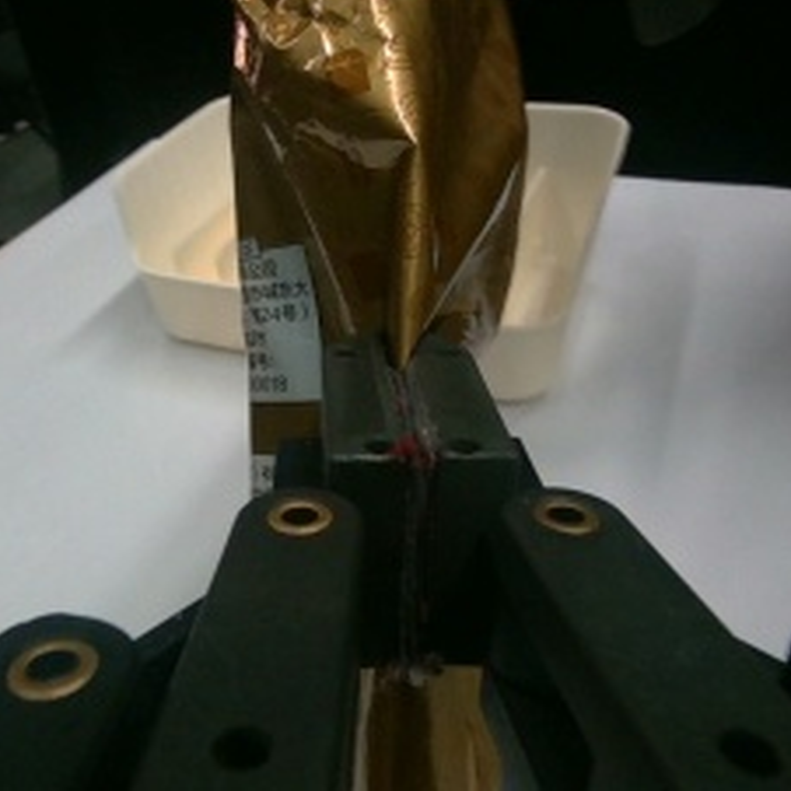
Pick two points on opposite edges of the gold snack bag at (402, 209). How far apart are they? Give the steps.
True span ~ 4.8 cm
Edge pixels: (236, 209), (516, 209)
Apparent span = 516 - 236 = 280 px
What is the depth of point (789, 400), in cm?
33.7
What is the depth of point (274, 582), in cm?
6.4
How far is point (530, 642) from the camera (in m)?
0.071
